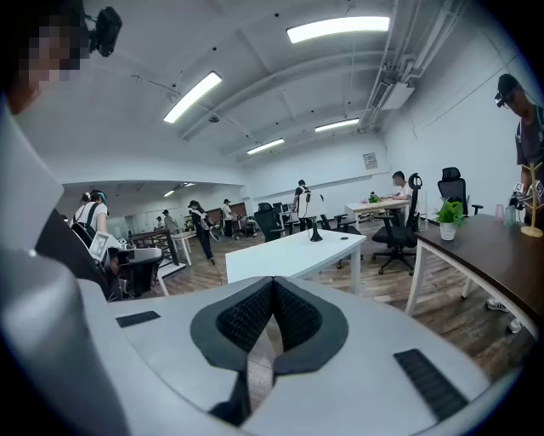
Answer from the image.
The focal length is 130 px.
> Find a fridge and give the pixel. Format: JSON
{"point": null}
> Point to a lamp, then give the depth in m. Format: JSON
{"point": [314, 227], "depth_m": 0.97}
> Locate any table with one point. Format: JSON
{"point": [288, 251]}
